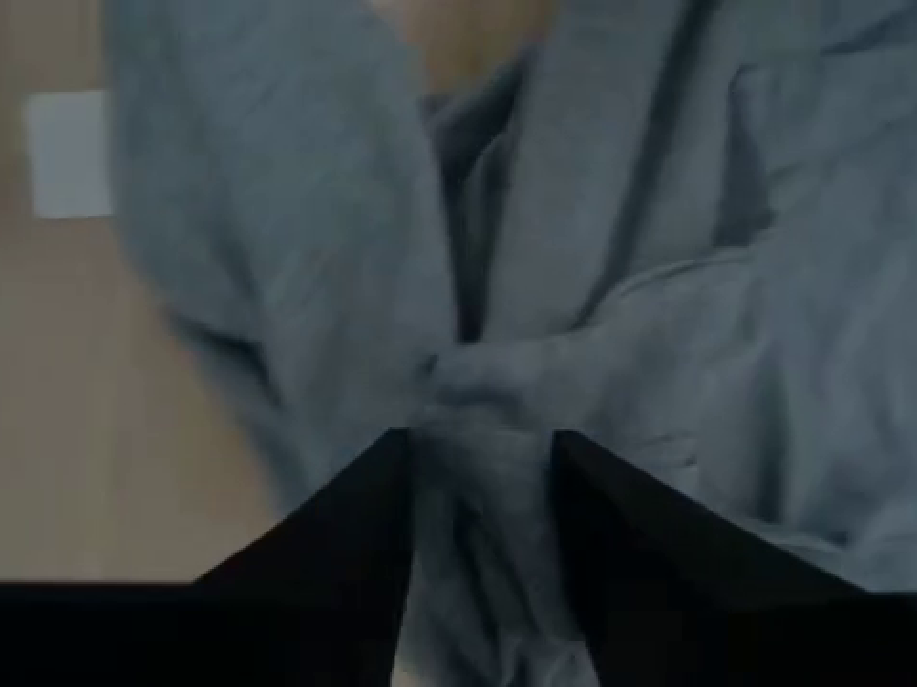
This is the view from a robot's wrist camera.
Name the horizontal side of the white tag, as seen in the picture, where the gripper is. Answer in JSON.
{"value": "right"}
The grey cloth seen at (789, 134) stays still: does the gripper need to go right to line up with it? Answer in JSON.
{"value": true}
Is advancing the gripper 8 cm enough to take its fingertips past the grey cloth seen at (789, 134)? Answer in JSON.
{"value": false}
